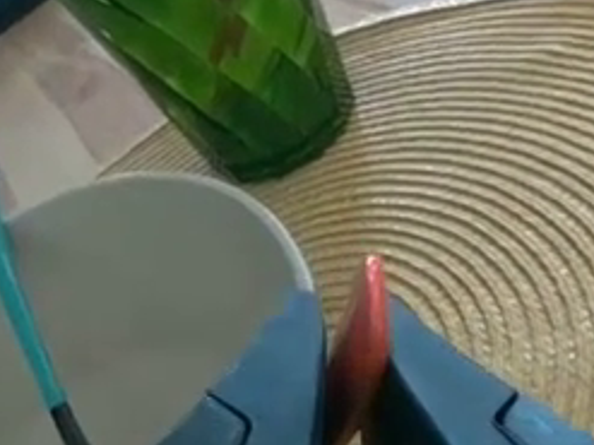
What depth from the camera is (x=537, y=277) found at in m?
0.221

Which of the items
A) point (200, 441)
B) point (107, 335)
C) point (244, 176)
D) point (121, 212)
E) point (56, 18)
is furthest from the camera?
point (56, 18)

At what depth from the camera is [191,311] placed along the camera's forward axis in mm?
238

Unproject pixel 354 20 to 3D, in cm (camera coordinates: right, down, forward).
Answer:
(2.6, -9.3, 35.9)

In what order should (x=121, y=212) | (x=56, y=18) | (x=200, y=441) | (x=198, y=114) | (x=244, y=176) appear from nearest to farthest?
(x=200, y=441) < (x=121, y=212) < (x=198, y=114) < (x=244, y=176) < (x=56, y=18)

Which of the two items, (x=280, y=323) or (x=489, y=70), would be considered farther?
(x=489, y=70)

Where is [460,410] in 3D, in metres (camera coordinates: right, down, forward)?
(0.015, 0.017, 0.073)

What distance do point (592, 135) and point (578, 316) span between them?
0.220 feet

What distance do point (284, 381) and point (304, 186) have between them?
21.5 cm

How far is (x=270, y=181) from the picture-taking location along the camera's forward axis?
11.82 inches

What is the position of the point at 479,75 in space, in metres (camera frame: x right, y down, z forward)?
(0.067, -0.054, 0.290)

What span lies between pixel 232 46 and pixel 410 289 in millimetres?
96

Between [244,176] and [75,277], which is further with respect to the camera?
[244,176]

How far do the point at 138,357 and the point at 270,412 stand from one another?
0.192 metres

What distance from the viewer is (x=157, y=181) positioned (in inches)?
8.51

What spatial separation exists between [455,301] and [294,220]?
0.074m

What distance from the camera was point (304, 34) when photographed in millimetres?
264

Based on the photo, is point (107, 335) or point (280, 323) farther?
point (107, 335)

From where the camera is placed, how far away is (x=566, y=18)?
288mm

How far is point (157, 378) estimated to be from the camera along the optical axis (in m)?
0.255

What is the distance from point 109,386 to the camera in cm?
25.8

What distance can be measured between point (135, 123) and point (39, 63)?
0.153 m

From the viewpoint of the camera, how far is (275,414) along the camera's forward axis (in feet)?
0.234
